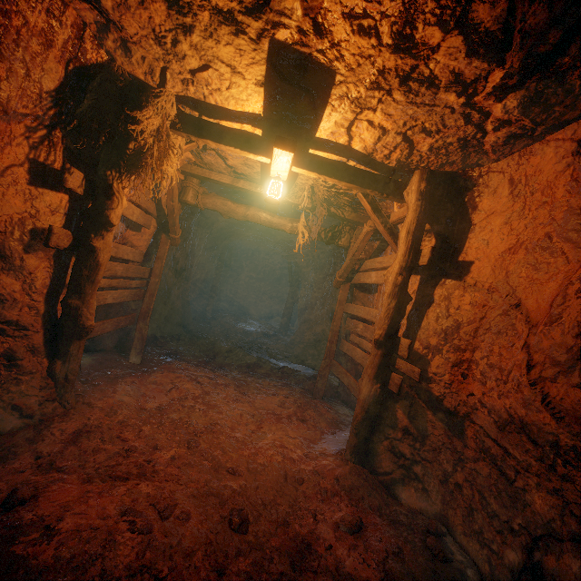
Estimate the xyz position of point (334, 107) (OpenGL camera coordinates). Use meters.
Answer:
(0.51, 2.10, -3.33)

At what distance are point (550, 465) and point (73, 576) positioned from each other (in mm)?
3506

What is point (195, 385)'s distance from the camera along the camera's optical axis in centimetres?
563

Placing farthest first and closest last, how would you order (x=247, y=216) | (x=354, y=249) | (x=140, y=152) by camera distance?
(x=247, y=216) → (x=354, y=249) → (x=140, y=152)

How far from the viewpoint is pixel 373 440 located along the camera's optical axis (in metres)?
4.13

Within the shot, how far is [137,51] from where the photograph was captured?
326 cm

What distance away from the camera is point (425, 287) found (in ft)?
14.0

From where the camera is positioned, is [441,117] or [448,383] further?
[448,383]

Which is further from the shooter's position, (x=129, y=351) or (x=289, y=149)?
(x=129, y=351)

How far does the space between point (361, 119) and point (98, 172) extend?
3336 mm

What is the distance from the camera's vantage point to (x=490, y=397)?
9.79ft

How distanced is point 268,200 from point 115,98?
220 cm

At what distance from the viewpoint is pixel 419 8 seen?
1941 millimetres

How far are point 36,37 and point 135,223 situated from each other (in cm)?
330

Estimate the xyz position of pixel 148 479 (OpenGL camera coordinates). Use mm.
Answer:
(-1456, -1939, -2977)

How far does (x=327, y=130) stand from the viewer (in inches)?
153

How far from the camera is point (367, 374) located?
422 centimetres

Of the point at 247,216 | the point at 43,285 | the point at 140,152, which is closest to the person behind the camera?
the point at 43,285

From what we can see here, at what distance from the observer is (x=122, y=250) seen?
16.1 ft

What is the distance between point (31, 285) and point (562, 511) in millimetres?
5415

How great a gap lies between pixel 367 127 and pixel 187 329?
372 inches

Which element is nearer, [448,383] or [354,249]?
[448,383]

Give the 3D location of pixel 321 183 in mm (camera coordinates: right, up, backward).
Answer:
(571, 1946, -5301)
